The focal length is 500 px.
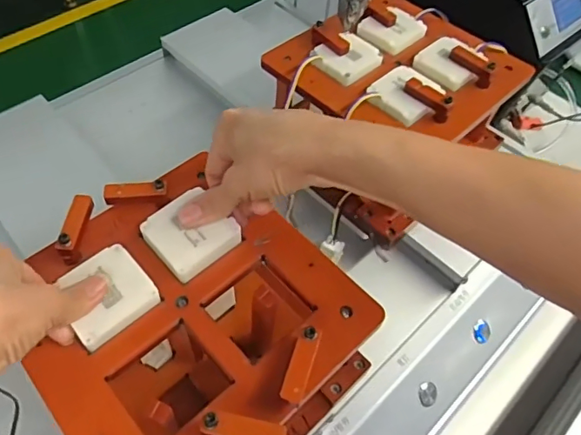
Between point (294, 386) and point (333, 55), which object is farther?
point (333, 55)

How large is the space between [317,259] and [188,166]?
0.391ft

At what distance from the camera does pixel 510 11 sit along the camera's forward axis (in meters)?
0.625

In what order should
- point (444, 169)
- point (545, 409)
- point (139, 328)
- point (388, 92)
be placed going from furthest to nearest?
point (545, 409)
point (388, 92)
point (139, 328)
point (444, 169)

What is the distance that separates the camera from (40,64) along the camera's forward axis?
6.615ft

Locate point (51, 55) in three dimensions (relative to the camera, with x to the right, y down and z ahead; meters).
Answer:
(-1.029, -0.700, 2.029)

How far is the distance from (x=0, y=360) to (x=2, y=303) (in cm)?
2.6

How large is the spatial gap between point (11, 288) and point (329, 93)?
29.7 cm

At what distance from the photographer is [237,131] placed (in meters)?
0.305

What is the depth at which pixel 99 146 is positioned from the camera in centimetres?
55.2

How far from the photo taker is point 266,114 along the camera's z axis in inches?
11.76

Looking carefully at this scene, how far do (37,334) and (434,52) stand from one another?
1.291 feet

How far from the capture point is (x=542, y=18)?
0.610 meters

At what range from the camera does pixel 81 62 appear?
6.919ft

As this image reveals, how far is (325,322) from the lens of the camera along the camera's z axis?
321mm

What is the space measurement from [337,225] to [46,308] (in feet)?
0.997

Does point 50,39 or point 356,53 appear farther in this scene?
point 50,39

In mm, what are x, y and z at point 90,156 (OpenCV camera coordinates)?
(-226, -70, 541)

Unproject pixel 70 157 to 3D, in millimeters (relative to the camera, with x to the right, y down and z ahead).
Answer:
(-247, -68, 537)

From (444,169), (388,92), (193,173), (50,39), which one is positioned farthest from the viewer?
(50,39)

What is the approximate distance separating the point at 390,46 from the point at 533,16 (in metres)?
0.256

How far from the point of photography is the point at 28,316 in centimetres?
23.5

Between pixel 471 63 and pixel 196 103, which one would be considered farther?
pixel 196 103
